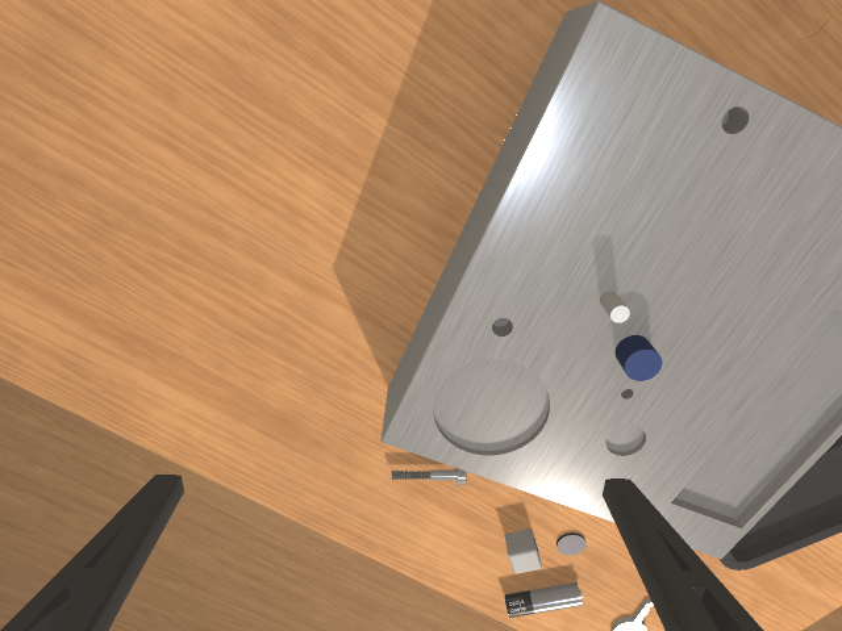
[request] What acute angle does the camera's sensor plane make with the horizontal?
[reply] 26 degrees
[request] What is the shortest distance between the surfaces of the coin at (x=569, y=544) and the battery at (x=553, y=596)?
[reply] 2.4 cm
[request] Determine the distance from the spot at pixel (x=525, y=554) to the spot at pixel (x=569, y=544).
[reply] 3.6 cm
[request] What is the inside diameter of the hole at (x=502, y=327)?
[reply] 0.9 cm
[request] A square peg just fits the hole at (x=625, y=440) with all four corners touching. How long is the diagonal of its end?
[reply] 1.9 cm
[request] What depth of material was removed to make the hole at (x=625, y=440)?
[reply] 0.3 cm
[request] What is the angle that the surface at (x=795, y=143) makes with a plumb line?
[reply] 90 degrees
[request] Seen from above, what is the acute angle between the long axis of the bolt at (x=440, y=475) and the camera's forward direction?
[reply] 87 degrees
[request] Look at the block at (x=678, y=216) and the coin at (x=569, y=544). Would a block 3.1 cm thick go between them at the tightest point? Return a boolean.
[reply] true
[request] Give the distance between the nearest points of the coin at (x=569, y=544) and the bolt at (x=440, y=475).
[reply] 8.1 cm
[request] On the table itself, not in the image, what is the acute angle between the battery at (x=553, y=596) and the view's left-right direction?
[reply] 16 degrees
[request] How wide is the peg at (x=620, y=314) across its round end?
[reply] 0.7 cm
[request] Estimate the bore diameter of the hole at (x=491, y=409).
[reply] 5.4 cm
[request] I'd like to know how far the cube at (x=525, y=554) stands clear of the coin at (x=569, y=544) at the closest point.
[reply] 1.2 cm
